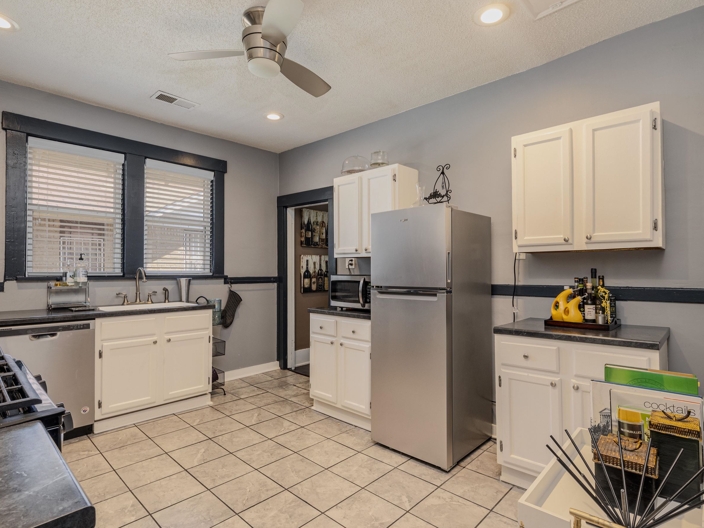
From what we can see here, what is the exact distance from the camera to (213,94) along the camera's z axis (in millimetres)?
3387

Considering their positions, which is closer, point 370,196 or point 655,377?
point 655,377

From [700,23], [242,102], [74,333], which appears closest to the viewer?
[700,23]

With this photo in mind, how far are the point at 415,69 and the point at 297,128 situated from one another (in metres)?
1.64

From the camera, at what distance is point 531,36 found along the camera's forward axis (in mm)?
2546

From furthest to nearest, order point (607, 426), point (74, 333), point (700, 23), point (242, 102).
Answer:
point (242, 102)
point (74, 333)
point (700, 23)
point (607, 426)

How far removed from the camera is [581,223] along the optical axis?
2.39 meters

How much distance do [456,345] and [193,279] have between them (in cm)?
297

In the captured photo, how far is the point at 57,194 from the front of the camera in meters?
3.49

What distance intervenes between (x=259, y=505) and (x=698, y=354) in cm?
260

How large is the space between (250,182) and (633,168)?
389 centimetres

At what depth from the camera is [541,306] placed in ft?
9.32

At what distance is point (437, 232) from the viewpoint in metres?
2.57

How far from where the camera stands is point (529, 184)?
2597 millimetres

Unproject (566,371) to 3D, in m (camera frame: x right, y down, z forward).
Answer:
(1.17, 0.59, 2.15)

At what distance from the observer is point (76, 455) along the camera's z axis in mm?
2726

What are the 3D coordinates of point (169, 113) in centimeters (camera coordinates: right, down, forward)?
(-176, -145, 385)

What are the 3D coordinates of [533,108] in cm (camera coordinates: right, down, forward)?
(134, -114, 291)

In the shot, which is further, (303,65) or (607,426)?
(303,65)

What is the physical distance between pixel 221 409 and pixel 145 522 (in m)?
1.65

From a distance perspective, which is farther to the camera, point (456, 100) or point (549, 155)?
point (456, 100)

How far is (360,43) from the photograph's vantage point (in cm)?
264

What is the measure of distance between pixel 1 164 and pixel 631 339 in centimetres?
446
